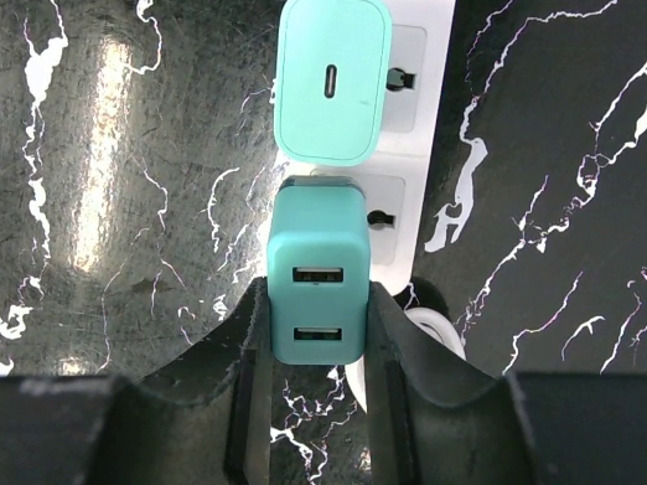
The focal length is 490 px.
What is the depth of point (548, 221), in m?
0.21
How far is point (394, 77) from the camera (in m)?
0.16
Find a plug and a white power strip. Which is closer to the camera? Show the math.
Plug: at (319, 249), depth ≈ 11.8 cm
White power strip: at (428, 61), depth ≈ 15.6 cm
Compare the depths: 11.8 < 15.6
Closer: plug
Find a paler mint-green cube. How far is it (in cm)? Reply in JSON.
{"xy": [334, 76], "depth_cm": 12.0}
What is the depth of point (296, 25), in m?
0.12
